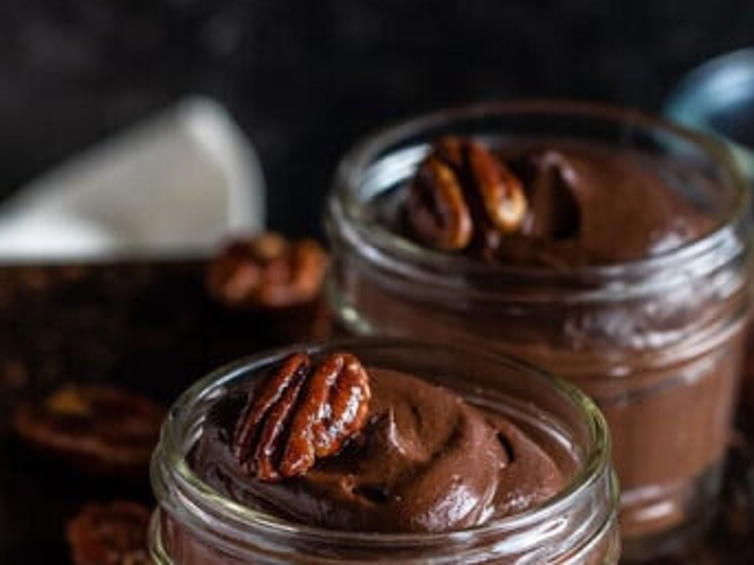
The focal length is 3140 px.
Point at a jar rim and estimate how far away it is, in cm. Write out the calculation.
Position in the image: (350, 539)
Edge pixels: (152, 469), (614, 478)
Size in pixels = √((614 - 152)² + (478 - 469)²) = 462 px
Actual size ≈ 6.7 cm
Distance from the camera = focal length · actual size / size in pixels = 3140 · 6.7 / 462 = 45.5 cm
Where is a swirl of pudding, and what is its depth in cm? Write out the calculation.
Position in the image: (394, 464)
Edge pixels: (192, 464), (557, 464)
Size in pixels = 557 - 192 = 365 px
Actual size ≈ 5.4 cm
Distance from the camera = focal length · actual size / size in pixels = 3140 · 5.4 / 365 = 46.5 cm
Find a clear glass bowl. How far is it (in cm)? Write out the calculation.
Position in the image: (581, 308)
Edge pixels: (357, 146), (730, 410)
Size in pixels = √((730 - 357)² + (410 - 146)²) = 457 px
Actual size ≈ 7.8 cm
Distance from the camera = focal length · actual size / size in pixels = 3140 · 7.8 / 457 = 53.6 cm
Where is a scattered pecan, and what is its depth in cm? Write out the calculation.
Position in the image: (93, 427)
Edge pixels: (14, 418), (157, 436)
Size in pixels = √((157 - 14)² + (436 - 418)²) = 144 px
Actual size ≈ 2.6 cm
Distance from the camera = focal length · actual size / size in pixels = 3140 · 2.6 / 144 = 56.7 cm
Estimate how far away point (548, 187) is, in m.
0.537
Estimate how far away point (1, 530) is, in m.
0.552
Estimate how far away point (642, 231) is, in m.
0.534
